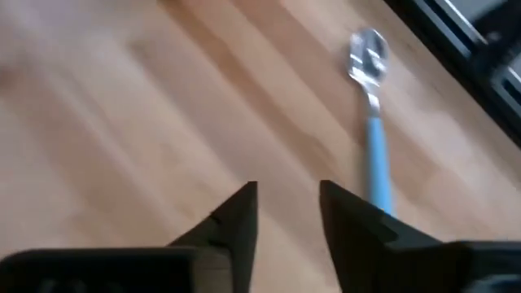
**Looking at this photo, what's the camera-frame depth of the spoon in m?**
0.216 meters

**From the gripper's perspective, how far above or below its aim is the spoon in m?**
up by 0.049 meters

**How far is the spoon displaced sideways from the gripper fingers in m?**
right by 0.074 meters

